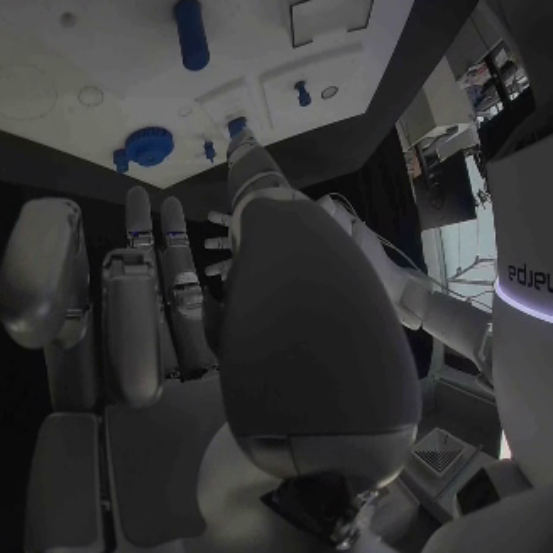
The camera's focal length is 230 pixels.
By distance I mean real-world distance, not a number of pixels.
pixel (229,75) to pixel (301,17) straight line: 84 mm.
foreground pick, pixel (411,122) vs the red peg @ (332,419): Not in frame.
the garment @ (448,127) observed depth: Garment not found.
